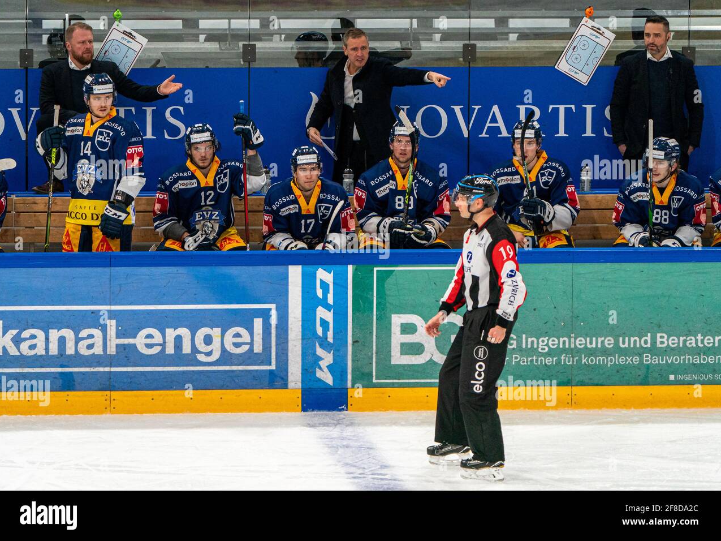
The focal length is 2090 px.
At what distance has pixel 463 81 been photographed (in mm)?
20282

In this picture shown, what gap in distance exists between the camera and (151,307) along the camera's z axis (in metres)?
14.7

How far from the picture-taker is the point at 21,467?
40.0 ft

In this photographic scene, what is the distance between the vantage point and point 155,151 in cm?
2019

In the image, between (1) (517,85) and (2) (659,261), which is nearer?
(2) (659,261)

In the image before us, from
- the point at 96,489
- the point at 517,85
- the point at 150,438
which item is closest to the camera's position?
the point at 96,489

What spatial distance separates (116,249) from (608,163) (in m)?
5.68

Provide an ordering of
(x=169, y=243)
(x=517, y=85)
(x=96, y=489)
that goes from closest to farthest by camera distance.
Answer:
(x=96, y=489), (x=169, y=243), (x=517, y=85)

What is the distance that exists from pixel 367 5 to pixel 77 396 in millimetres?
6611

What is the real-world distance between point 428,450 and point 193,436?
1836 millimetres

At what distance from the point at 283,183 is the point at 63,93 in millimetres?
2755

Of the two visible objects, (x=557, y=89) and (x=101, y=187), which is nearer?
(x=101, y=187)

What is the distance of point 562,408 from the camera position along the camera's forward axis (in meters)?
15.2

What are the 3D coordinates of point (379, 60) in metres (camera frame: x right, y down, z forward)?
(0.17, -1.91, 18.92)

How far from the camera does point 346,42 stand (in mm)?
18703

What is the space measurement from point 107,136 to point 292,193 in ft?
5.28

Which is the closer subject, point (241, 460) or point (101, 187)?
point (241, 460)

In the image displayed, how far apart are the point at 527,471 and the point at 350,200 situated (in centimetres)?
691

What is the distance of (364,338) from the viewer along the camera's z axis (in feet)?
49.3

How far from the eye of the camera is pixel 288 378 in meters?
15.0

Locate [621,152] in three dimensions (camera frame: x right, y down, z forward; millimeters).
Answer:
(2461, -1113, 19689)

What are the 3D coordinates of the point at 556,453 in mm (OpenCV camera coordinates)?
(1216, 1137, 12962)

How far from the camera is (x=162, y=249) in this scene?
1695 centimetres
